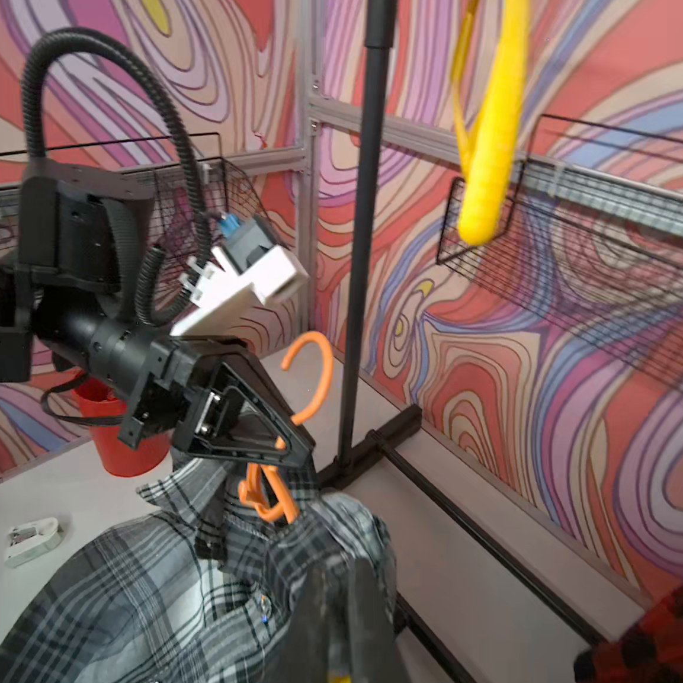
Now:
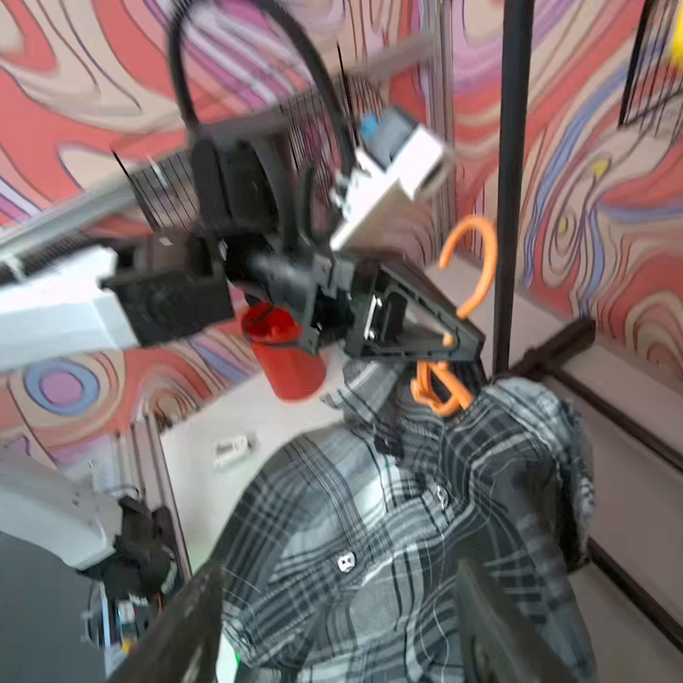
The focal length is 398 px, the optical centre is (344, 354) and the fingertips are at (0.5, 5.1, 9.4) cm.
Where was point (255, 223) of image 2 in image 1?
[87, 281]
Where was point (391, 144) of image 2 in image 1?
[248, 251]
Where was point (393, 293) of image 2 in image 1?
[232, 390]
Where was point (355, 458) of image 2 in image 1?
[173, 561]
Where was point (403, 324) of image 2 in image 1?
[240, 417]
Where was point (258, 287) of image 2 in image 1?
[75, 352]
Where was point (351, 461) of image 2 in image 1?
[168, 565]
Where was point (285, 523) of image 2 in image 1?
[76, 652]
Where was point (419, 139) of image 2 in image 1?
[275, 254]
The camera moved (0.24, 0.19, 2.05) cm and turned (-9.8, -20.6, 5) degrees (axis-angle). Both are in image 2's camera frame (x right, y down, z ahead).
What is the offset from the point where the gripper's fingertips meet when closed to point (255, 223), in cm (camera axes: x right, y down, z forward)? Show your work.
Match in image 1: (87, 281)
Lens distortion: small, but non-square pixels can throw off triangulation
Depth ≈ 28.6 cm
Right of the camera ≈ -6.4 cm
Down from the camera ≈ -8.8 cm
Offset = (right, down, depth) - fingertips = (-6.4, -8.8, 28.6) - (0.5, 5.1, 9.4) = (-6.9, -13.9, 19.2) cm
If I closed now, would that point be between the fingertips? no
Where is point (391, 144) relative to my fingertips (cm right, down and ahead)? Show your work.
Match in image 1: (248, 251)
Lens distortion: small, but non-square pixels can throw off triangulation
Depth ≈ 23.8 cm
Right of the camera ≈ 2.8 cm
Down from the camera ≈ -11.7 cm
Offset = (right, down, depth) - fingertips = (2.8, -11.7, 23.8) - (0.5, 5.1, 9.4) = (2.3, -16.8, 14.4) cm
If I closed now, would that point be between the fingertips? no
